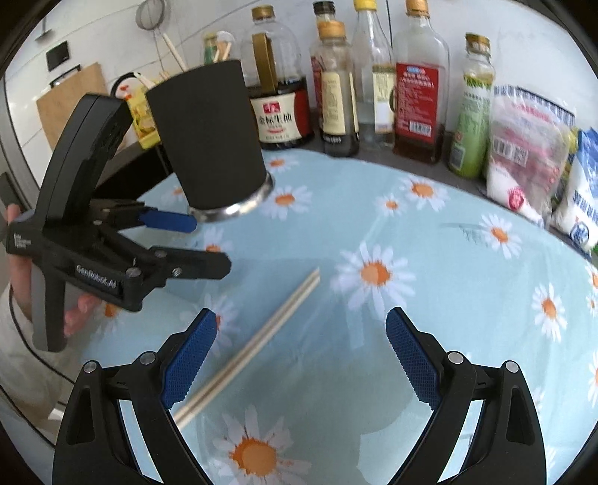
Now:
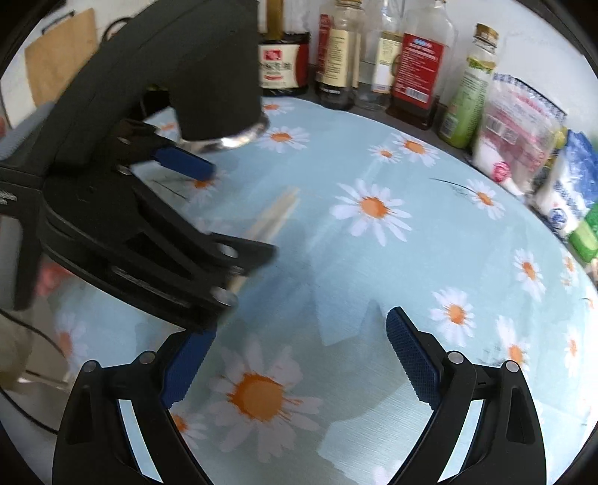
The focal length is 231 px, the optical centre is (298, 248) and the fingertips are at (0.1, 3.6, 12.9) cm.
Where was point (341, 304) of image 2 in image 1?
[334, 380]
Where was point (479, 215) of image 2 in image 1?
[493, 258]
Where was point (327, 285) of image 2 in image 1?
[322, 362]
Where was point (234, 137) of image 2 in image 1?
[242, 203]
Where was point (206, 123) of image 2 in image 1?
[209, 191]
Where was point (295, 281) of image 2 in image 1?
[292, 357]
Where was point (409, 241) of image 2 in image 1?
[412, 307]
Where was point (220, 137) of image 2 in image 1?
[227, 205]
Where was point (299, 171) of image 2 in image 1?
[301, 240]
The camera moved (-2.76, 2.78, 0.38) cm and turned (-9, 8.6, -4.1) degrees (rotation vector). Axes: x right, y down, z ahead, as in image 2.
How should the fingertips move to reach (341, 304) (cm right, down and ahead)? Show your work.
Same point in image 1: (334, 380)
Lens distortion: significant, but it mostly cancels in the depth
With the camera's turn undone = (334, 380) rotated by (9, -8.6, 4.1) degrees = (290, 335)
Parallax in x = 290 - 341 = -51 px
Pixels from centre = 290 - 298 = -8 px
Depth = (focal length · move right - pixels from centre · move ahead) / parallax = (231 · (-2.76) - (-8) · 0.38) / (-51) = (-637.56 - (-3.04)) / (-51) = -634.52 / (-51) = 12.4 cm
Right of the camera ≈ 2.4 cm
Down from the camera ≈ 3.2 cm
Offset = (right, down, depth) - fingertips = (2.4, 3.2, 12.4) - (0.1, 3.6, 12.9) = (2.3, -0.4, -0.5) cm
Would the fingertips close on that exact spot? maybe
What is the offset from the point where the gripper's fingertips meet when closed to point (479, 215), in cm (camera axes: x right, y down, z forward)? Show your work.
Same point in image 1: (493, 258)
Lens distortion: significant, but it mostly cancels in the depth
With the camera's turn undone = (493, 258) rotated by (9, -8.6, 4.1) degrees = (440, 234)
Parallax in x = 440 - 479 = -39 px
Pixels from centre = 440 - 298 = 142 px
Depth = (focal length · move right - pixels from centre · move ahead) / parallax = (231 · (-2.76) - 142 · 0.38) / (-39) = (-637.56 - 53.96) / (-39) = -691.52 / (-39) = 17.7 cm
Right of the camera ≈ 18.2 cm
Down from the camera ≈ -3.3 cm
Offset = (right, down, depth) - fingertips = (18.2, -3.3, 17.7) - (0.1, 3.6, 12.9) = (18.1, -6.9, 4.8) cm
Would the fingertips close on that exact spot? no
